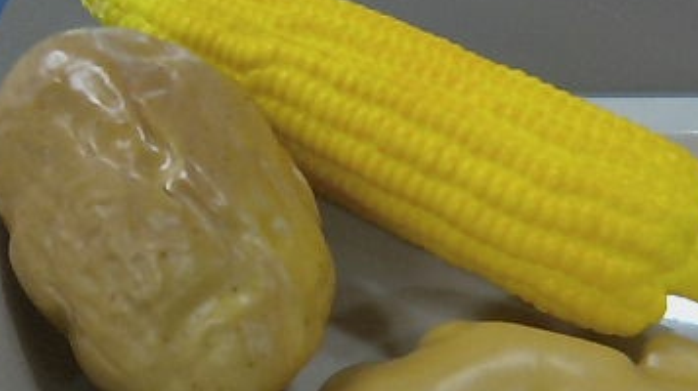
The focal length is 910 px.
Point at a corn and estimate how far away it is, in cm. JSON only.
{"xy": [542, 192], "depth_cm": 20.5}
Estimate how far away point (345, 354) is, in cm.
24.3
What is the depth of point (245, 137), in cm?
18.8
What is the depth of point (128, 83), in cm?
18.2
